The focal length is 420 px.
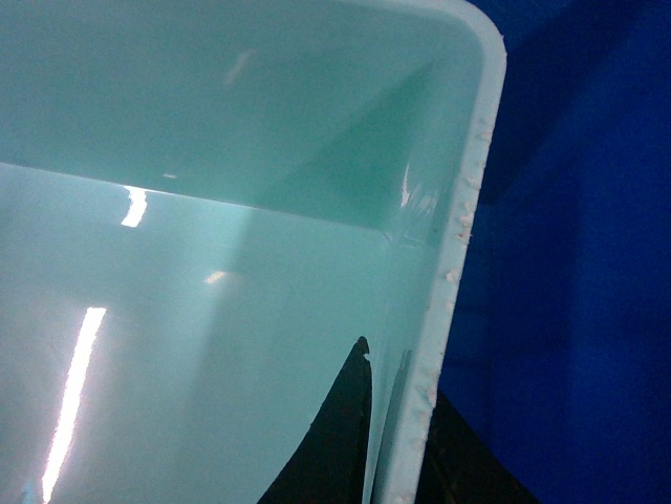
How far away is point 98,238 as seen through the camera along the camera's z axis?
0.164 meters

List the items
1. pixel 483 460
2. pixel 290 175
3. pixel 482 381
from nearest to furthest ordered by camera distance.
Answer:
pixel 483 460 → pixel 290 175 → pixel 482 381

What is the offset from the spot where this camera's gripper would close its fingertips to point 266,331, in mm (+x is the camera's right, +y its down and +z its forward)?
(-37, 4, 55)

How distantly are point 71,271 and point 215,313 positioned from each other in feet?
0.194

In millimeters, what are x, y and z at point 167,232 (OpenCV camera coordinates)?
(-68, -11, 164)

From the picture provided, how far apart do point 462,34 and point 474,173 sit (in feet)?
0.090

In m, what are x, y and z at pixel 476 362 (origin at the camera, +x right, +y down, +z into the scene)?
(0.063, 0.048, 0.196)

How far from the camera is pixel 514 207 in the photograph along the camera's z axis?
20.1cm

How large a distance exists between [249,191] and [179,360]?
0.068 m

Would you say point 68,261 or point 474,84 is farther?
point 68,261

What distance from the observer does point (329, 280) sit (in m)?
0.160

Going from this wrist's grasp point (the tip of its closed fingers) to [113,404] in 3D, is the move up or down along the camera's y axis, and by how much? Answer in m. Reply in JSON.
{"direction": "down", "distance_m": 0.031}

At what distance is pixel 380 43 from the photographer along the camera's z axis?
0.272 ft

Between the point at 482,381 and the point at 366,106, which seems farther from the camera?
the point at 482,381

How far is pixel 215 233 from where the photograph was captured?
0.164m

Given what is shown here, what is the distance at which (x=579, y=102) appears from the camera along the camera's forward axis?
15.2cm

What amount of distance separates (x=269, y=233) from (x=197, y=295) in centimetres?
3.6

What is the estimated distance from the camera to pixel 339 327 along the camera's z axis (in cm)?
15.6

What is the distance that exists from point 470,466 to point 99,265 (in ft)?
0.500

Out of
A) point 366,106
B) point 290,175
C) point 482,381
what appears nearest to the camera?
point 366,106

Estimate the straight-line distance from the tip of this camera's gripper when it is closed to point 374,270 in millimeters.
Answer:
64

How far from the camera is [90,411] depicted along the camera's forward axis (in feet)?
0.505

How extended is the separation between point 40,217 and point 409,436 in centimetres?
16.8

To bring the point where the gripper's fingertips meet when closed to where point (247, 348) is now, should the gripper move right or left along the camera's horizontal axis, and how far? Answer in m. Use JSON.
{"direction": "left", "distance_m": 0.044}

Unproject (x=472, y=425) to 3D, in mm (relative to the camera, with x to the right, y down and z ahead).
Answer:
(59, 76, 190)

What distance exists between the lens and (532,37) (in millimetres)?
127

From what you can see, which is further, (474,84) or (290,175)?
(290,175)
